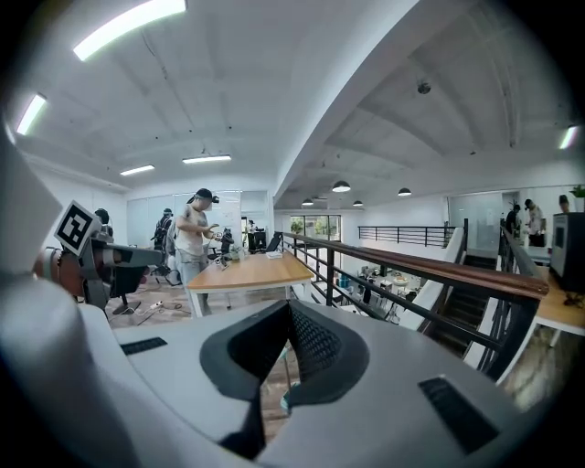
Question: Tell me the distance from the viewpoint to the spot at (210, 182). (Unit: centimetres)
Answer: Its depth is about 396.8cm.

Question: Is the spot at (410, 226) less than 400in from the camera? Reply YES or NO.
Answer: YES

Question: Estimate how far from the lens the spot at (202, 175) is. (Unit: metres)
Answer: Approximately 3.868m.

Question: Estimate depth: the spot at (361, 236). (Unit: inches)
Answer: The depth is 319.2in.

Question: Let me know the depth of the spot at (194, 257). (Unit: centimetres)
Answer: About 126.5cm.

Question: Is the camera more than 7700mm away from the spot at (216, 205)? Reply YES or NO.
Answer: NO

